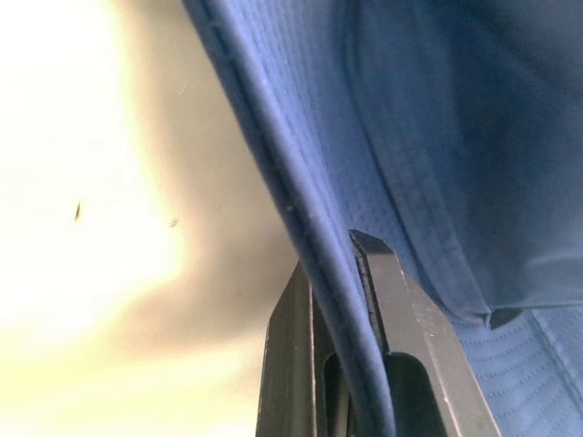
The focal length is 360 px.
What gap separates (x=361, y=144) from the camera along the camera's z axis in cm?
10.5

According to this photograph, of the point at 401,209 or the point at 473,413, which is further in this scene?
the point at 401,209

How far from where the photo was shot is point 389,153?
0.347 ft

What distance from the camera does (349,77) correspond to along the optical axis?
0.338 feet

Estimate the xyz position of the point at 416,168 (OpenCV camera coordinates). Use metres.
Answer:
(0.039, -0.015, 0.106)

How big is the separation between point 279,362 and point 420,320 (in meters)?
0.026

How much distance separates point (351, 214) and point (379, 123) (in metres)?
0.029

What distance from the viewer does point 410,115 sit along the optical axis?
10.6 centimetres

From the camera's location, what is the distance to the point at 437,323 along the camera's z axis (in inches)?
2.43

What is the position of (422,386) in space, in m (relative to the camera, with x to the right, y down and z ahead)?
(0.021, 0.026, 0.054)

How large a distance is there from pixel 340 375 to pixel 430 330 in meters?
0.017

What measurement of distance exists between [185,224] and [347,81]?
2.37 inches

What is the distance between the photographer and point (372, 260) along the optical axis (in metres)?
0.070

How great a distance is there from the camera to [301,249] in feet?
0.203

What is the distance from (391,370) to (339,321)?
1.2 centimetres

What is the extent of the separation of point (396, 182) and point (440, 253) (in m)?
0.026

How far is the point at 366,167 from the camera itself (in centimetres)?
10.5

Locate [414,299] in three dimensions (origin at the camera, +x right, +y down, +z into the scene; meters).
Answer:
(0.024, 0.015, 0.067)

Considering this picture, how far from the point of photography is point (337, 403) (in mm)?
64

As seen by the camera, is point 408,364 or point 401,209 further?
point 401,209

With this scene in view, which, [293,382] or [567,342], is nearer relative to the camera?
[293,382]
